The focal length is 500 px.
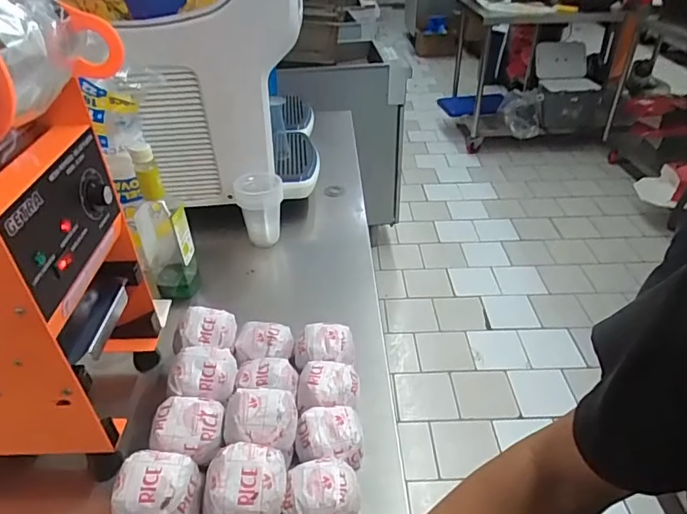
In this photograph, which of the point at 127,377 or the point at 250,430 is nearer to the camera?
the point at 250,430

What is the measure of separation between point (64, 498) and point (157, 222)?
42.6 centimetres

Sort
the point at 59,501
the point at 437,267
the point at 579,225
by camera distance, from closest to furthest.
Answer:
the point at 59,501 < the point at 579,225 < the point at 437,267

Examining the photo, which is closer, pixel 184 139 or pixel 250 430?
pixel 250 430

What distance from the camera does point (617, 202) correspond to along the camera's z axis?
1.638 m

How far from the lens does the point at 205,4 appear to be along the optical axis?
68.2cm

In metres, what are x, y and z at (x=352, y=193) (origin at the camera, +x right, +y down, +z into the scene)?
(0.021, -0.138, 1.084)

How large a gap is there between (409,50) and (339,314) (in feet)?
5.601

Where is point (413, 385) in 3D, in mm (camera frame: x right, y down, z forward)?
(222, 412, 1592)

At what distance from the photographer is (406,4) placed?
2388mm

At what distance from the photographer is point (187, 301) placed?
2.846ft

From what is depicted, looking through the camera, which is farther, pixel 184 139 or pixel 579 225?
pixel 579 225

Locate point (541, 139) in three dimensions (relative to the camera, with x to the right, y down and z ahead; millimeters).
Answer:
(733, -434, 1845)

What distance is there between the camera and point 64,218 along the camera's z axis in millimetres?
478

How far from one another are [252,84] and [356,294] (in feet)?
1.627

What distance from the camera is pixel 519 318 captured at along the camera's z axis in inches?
63.03

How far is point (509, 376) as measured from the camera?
1.501 meters

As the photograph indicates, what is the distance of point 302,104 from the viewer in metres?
1.181

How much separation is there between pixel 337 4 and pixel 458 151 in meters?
0.877

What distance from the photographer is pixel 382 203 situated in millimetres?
1839

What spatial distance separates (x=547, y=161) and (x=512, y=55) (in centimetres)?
40.8

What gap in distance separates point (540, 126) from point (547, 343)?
0.757 metres

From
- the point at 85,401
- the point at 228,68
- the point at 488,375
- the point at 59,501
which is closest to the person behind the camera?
the point at 85,401
